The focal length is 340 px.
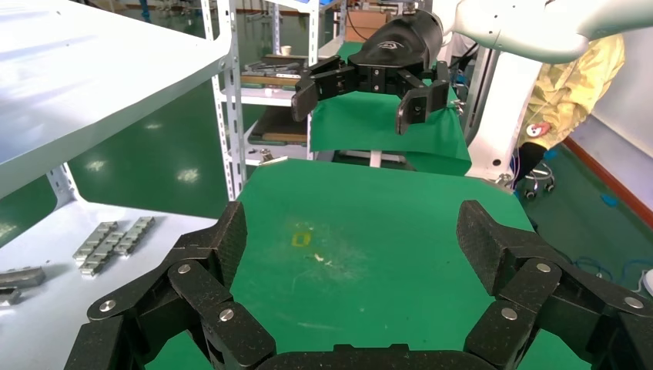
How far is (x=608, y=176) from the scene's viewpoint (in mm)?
2705

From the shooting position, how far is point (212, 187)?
2.207 meters

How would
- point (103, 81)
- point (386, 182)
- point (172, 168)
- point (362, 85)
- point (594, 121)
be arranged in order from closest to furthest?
point (362, 85), point (103, 81), point (386, 182), point (172, 168), point (594, 121)

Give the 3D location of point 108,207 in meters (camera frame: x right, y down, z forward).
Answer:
(-0.536, 0.046, 0.813)

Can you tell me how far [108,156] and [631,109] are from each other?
4.047 meters

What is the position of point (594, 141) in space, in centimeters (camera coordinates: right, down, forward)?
(238.5, -42.5, 295.8)

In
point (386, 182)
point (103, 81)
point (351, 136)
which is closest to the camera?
point (103, 81)

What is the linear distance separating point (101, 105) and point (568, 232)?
2.599 metres

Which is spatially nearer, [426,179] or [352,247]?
[352,247]

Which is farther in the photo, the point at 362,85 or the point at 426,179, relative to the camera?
the point at 426,179

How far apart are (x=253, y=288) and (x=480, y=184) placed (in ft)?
1.885

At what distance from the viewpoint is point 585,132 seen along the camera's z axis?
308.3 cm

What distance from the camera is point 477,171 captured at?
2010 millimetres

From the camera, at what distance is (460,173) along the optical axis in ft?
4.549

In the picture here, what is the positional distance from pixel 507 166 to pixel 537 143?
9.40 inches

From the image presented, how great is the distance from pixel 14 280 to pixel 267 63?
1.514m

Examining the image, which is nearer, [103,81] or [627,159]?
[103,81]

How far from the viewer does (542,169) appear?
260.7 cm

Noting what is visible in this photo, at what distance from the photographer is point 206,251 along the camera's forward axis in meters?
0.117

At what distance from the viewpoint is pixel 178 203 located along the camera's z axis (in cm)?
204.5

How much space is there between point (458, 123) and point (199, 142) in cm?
208.5

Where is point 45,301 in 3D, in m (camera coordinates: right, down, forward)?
(-0.494, 0.196, 0.582)

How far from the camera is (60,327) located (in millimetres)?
543
